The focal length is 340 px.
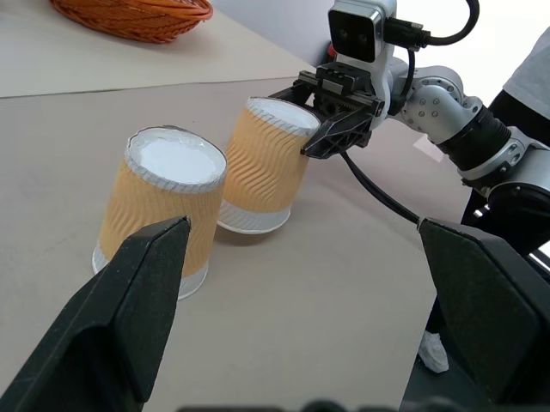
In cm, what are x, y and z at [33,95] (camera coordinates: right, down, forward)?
(-21.7, -10.0, 30.5)

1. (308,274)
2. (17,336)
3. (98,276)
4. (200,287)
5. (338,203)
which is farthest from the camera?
(338,203)

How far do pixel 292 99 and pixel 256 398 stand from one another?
229 millimetres

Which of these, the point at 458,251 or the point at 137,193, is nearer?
the point at 458,251

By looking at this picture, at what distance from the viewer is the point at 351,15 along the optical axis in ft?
0.825

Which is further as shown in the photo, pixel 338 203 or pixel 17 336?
pixel 338 203

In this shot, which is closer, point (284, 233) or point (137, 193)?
point (137, 193)

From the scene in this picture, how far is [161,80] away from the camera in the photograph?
421 millimetres

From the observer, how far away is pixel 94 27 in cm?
46.2

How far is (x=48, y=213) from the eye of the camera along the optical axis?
21.5 cm

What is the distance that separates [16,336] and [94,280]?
134 millimetres

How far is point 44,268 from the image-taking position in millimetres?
187

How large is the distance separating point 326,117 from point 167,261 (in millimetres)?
235

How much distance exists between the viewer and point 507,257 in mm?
69

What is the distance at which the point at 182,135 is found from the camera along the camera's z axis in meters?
0.186

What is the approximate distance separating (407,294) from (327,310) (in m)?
0.087

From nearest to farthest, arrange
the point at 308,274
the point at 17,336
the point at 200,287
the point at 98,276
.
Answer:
the point at 98,276 < the point at 17,336 < the point at 200,287 < the point at 308,274

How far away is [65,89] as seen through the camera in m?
0.332

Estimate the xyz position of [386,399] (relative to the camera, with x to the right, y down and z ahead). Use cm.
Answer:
(6.7, 11.6, 19.8)

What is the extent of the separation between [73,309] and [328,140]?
0.661 feet

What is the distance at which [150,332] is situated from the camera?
2.79 inches

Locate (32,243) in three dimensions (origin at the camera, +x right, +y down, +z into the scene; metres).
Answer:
(-0.141, 0.022, 0.196)
